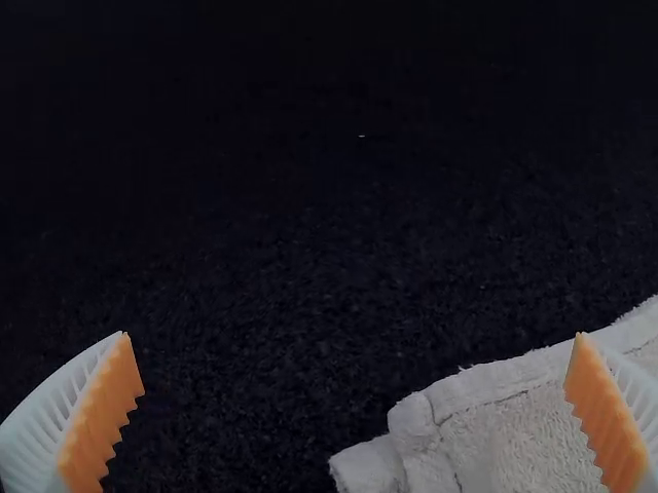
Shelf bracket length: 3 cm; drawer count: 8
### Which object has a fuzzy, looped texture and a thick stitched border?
A towel

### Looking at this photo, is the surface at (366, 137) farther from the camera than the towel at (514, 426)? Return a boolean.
True

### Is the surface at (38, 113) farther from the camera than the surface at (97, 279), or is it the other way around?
The surface at (38, 113).

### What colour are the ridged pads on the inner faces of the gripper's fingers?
Orange

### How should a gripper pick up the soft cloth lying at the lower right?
Pinch a raised fold or edge of it and lift gently.

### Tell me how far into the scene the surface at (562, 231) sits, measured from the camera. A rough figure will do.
21 cm.

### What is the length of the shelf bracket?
3 cm

